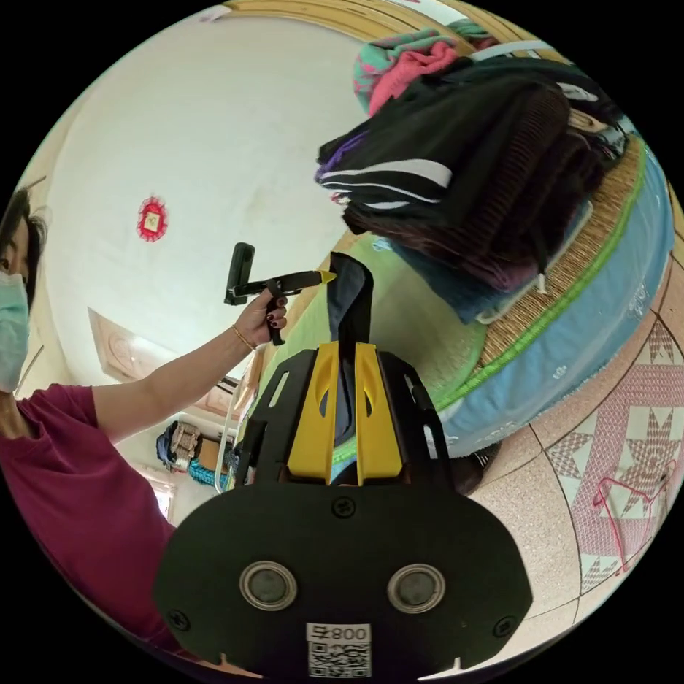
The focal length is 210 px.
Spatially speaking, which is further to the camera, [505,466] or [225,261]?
[225,261]

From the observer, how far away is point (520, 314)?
25.7 cm

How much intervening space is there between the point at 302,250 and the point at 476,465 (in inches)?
58.37

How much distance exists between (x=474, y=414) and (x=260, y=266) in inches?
55.25

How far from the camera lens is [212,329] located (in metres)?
1.685

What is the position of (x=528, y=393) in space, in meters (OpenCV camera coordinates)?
(0.361, 0.096, 0.292)

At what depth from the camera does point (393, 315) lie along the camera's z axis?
546 millimetres

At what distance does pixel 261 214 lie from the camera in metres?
1.029

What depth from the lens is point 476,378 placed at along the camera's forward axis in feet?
0.980

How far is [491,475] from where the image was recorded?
2.308 ft

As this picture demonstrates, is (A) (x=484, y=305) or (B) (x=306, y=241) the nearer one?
(A) (x=484, y=305)

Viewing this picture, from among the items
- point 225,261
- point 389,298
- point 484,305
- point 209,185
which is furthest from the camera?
point 225,261

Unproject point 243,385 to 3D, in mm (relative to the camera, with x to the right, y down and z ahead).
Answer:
(-904, 393, 1741)

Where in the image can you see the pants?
(350, 300)

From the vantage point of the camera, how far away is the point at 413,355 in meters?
0.437

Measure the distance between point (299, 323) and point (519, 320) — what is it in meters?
1.093

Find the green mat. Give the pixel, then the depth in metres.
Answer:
[423,336], 0.434 metres

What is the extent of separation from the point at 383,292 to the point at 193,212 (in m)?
1.277

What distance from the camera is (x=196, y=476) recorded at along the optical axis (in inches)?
109.54
